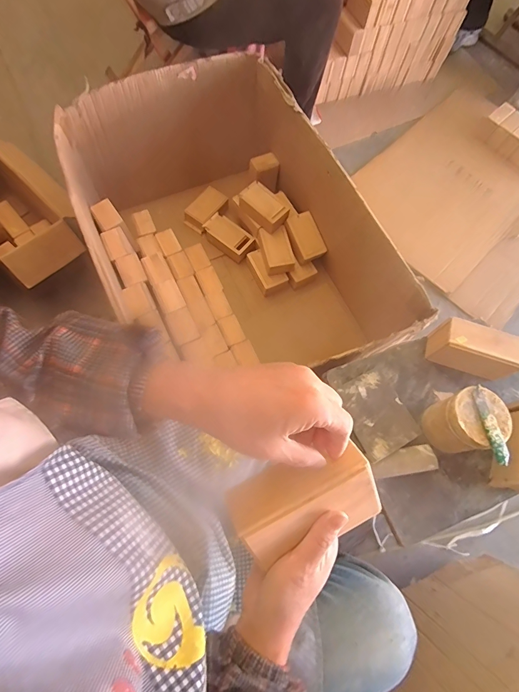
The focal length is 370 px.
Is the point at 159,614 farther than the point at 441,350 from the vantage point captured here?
No

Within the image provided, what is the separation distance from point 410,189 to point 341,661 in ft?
4.230

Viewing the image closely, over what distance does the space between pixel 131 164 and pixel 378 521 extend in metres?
1.181

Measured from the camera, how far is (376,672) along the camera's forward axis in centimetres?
40.2

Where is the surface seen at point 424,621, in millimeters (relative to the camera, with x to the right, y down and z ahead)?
(277, 463, 614)

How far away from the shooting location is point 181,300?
771 millimetres

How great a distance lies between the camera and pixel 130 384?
0.844 ft

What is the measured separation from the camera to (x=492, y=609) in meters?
0.593

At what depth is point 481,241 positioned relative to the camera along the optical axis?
118.1 centimetres

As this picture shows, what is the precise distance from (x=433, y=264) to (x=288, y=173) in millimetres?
525

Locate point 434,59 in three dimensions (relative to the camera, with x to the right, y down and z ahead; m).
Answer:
(0.660, -1.081, 1.380)

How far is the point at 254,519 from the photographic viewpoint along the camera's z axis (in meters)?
0.301

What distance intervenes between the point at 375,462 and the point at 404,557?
0.435 m

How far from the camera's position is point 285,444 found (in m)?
0.286

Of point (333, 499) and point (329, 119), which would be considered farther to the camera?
point (329, 119)

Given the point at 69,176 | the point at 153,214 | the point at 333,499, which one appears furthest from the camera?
the point at 153,214

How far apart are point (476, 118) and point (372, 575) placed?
155.0 centimetres

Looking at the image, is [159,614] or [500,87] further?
[500,87]

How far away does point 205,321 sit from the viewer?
898 mm

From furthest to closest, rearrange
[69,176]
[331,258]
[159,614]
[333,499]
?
1. [331,258]
2. [69,176]
3. [333,499]
4. [159,614]

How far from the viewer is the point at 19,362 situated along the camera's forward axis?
25.8cm

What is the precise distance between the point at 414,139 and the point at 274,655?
152.5 cm

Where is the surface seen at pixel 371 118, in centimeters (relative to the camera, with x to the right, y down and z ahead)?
(45.6, -92.9, 149.3)
